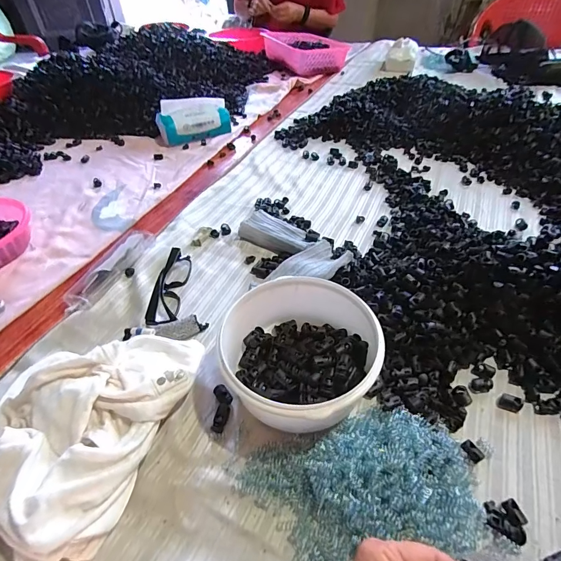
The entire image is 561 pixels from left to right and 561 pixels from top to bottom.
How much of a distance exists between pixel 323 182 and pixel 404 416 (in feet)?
1.591

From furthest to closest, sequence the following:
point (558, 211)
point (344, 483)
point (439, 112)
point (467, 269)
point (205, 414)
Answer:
point (439, 112) → point (558, 211) → point (467, 269) → point (205, 414) → point (344, 483)

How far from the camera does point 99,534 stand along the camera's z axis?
0.299 m

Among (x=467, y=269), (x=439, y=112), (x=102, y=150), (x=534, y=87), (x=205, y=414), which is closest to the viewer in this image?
(x=205, y=414)

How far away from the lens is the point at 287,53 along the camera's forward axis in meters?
1.244

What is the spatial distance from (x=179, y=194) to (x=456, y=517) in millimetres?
648

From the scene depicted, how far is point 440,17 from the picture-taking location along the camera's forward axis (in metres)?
2.209

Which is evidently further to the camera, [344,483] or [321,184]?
[321,184]

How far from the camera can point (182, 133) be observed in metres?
0.853

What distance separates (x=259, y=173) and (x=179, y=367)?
1.598 ft

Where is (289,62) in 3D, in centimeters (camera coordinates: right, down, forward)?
(2.9, -73.7, 123.6)

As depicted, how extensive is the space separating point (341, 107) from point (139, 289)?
65.4 centimetres

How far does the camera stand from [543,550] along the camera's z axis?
295 millimetres

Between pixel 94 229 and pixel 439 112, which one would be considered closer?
pixel 94 229

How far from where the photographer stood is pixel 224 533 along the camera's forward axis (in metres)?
0.313

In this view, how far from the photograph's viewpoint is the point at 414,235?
552mm

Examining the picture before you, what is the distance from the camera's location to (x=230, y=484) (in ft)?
1.105

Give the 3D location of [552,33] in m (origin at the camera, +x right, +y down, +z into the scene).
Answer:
(1.043, -0.949, 1.402)

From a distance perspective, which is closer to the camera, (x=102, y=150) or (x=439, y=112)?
(x=439, y=112)

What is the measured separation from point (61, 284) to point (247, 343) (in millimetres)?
307

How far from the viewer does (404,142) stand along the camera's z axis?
79.8cm

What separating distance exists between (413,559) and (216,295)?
366 millimetres

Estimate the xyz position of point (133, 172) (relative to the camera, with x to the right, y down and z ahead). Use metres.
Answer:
(-0.317, -0.233, 0.790)
